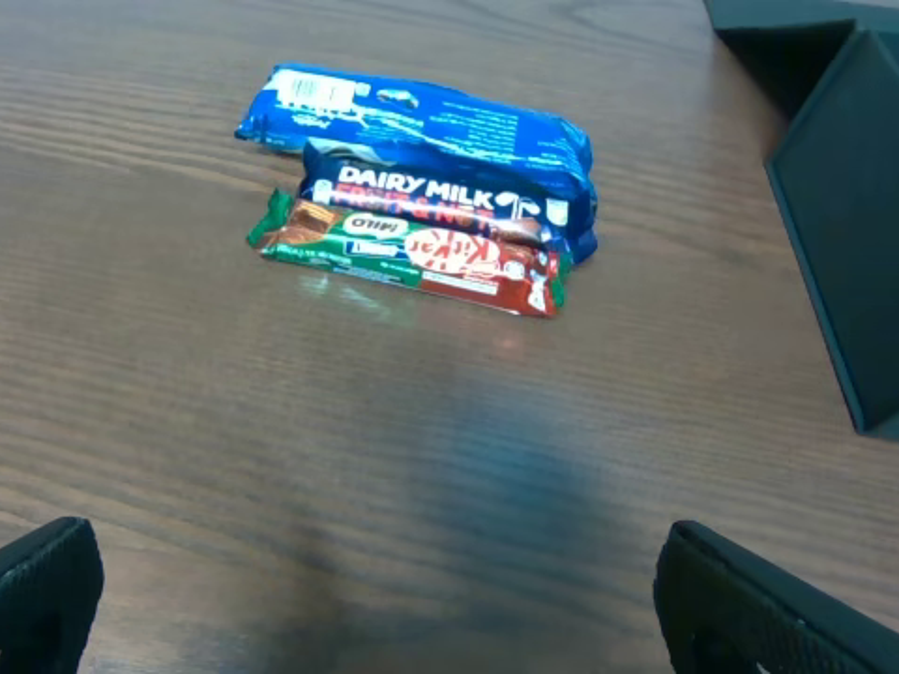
The along-axis distance from the fingertips to the blue packet at pixel (388, 115) works out to twenty-four centimetres.
The up/down move of the end effector in its own frame that lines it up with the blue packet at pixel (388, 115) is four centimetres up.
